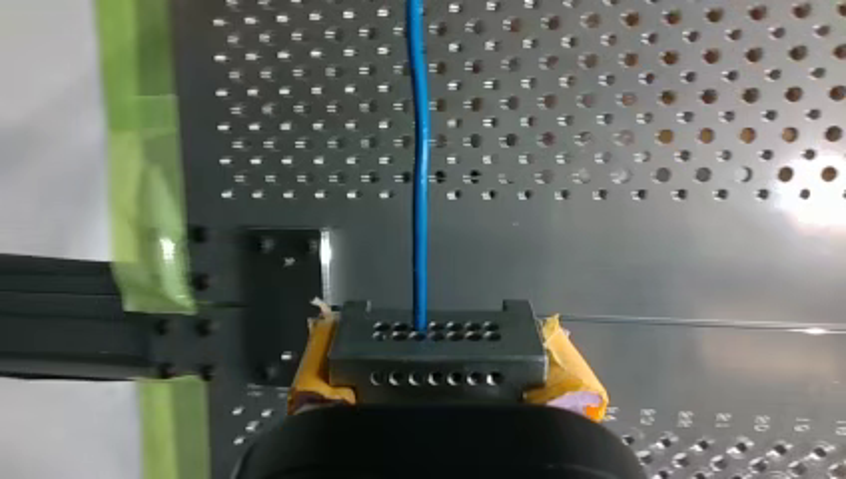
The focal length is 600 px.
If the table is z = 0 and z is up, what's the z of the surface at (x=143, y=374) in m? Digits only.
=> 0.000
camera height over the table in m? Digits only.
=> 0.340
